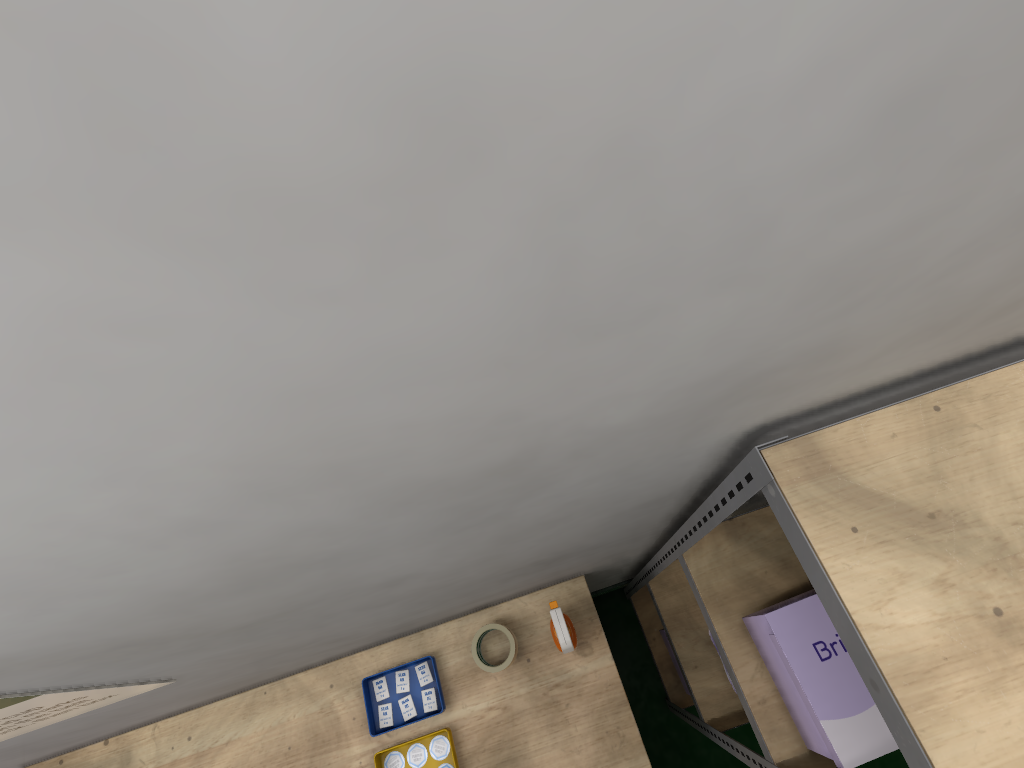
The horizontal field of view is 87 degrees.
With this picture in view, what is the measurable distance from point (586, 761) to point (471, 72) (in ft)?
4.474

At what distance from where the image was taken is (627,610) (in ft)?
6.774

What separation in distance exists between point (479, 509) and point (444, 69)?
1.452 feet

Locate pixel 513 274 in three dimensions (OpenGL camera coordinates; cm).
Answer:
(0.1, 4.6, -22.9)

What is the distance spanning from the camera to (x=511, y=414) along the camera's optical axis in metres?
0.356

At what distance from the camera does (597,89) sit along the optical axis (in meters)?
0.164

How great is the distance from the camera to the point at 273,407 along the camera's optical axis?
10.31 inches

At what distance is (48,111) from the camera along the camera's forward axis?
0.409 ft

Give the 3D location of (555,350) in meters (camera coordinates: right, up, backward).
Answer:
(0.024, 0.018, -0.298)

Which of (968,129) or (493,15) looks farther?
(968,129)

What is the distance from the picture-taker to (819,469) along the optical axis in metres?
0.558

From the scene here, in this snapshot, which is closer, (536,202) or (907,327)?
(536,202)

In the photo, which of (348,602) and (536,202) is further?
(348,602)

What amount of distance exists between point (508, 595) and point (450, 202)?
1.212m

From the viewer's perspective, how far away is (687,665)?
4.654 feet

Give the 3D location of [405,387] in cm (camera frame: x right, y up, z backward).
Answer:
(-5.6, -0.2, -28.4)

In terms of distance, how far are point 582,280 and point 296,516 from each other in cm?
28.3

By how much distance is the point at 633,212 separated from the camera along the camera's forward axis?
0.218 meters

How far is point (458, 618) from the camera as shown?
1313 millimetres

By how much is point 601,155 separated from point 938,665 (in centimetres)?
55.4

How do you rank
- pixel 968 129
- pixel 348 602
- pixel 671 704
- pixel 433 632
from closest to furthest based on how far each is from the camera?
pixel 968 129
pixel 348 602
pixel 433 632
pixel 671 704

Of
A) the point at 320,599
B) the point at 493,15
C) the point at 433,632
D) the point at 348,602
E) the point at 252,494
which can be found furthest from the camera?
the point at 433,632

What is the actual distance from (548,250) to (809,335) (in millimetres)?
267
